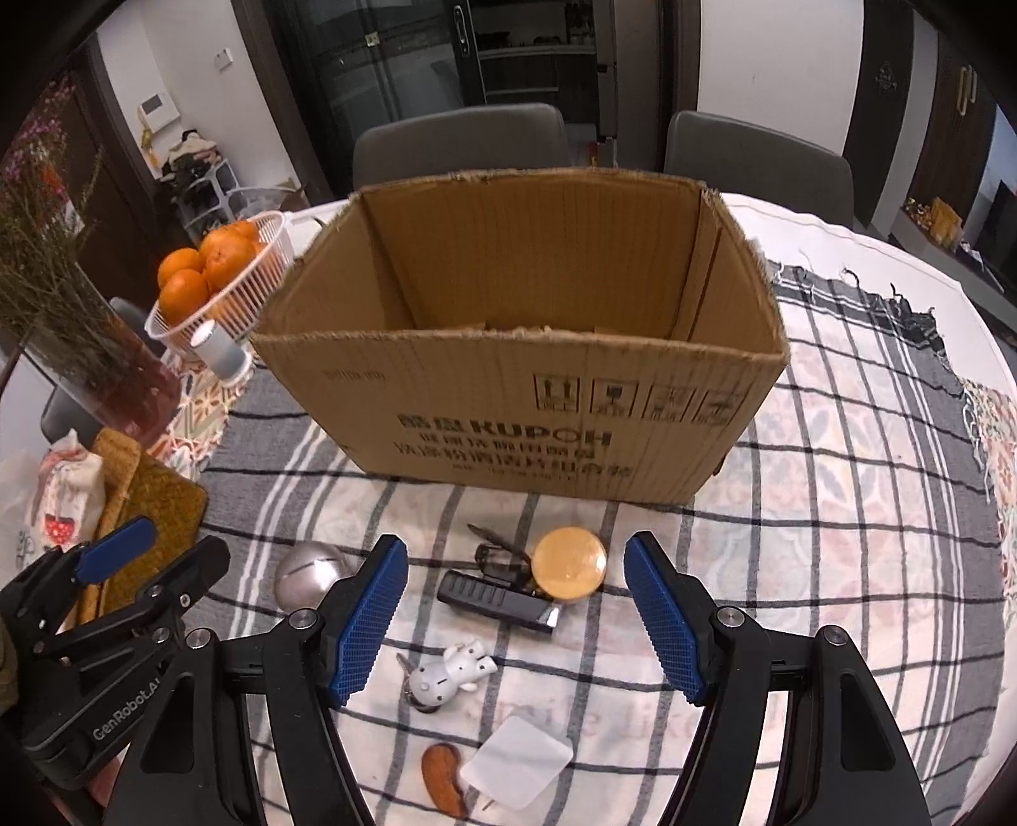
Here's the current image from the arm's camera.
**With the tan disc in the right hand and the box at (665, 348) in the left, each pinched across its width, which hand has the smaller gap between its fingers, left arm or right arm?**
right arm

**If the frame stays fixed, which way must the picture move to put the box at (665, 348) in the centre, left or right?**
left

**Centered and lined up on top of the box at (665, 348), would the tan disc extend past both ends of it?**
no

